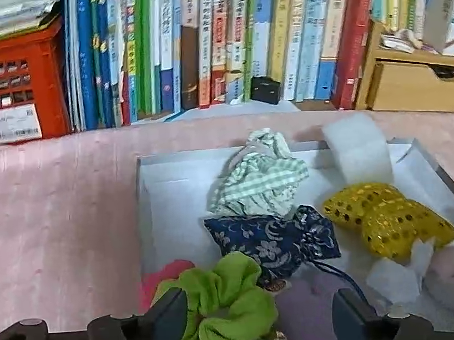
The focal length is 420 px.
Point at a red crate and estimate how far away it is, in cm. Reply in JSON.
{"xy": [5, 86], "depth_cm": 37.3}
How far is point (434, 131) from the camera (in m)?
0.520
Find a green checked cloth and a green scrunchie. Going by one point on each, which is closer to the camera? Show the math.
Green checked cloth: at (260, 177), depth ≈ 32.4 cm
Green scrunchie: at (227, 319), depth ≈ 22.6 cm
Depths: 22.6 < 32.4
Answer: green scrunchie
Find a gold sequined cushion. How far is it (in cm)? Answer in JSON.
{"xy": [387, 217], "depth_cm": 30.2}
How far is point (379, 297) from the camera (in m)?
0.274
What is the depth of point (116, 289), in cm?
29.7
